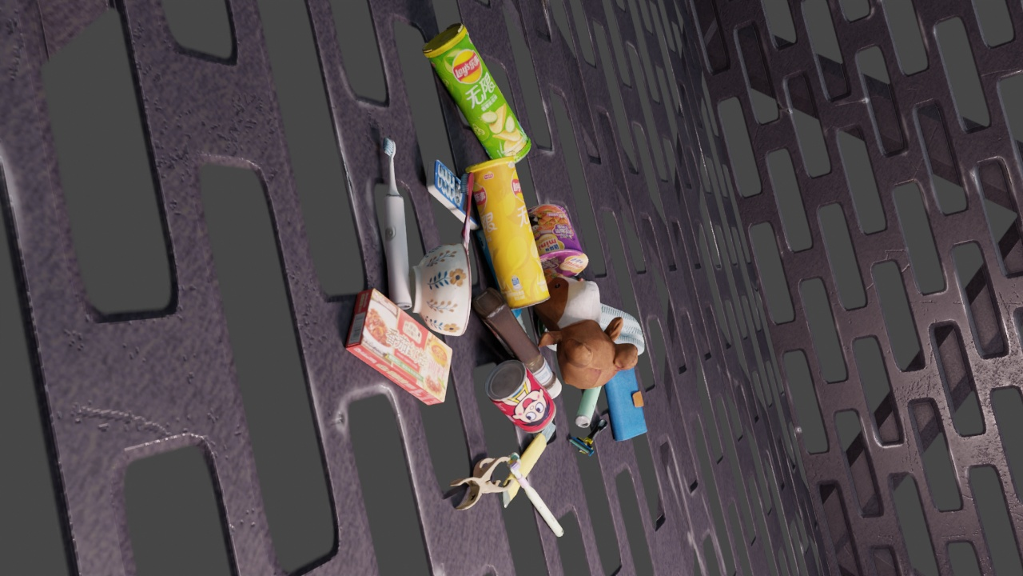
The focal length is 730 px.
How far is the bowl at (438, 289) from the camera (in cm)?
89.2
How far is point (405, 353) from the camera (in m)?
0.839
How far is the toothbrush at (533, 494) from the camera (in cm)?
102.3
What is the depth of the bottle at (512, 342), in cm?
104.8
